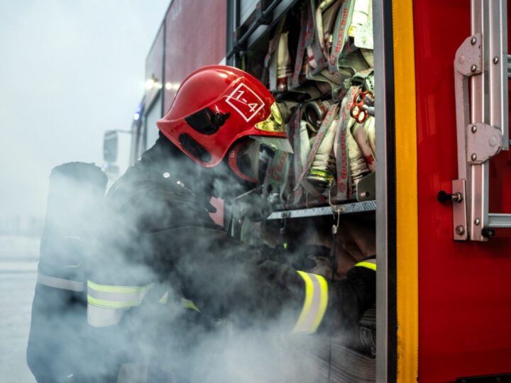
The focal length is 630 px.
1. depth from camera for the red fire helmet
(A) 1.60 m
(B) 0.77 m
A
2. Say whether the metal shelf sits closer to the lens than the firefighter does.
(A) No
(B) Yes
A
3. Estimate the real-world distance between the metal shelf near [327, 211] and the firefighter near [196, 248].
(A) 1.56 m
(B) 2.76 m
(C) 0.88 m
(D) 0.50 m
D
